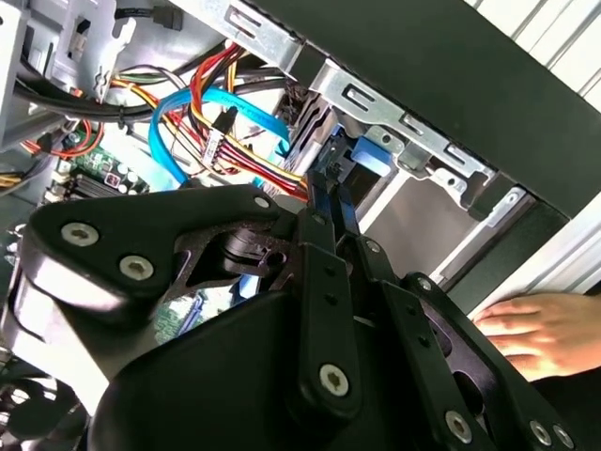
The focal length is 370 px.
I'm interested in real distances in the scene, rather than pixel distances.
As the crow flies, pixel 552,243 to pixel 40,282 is 431mm.
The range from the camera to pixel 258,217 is 106mm.
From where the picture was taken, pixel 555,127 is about 137mm away.
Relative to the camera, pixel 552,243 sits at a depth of 372mm.
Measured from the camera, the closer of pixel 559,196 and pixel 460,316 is pixel 460,316.
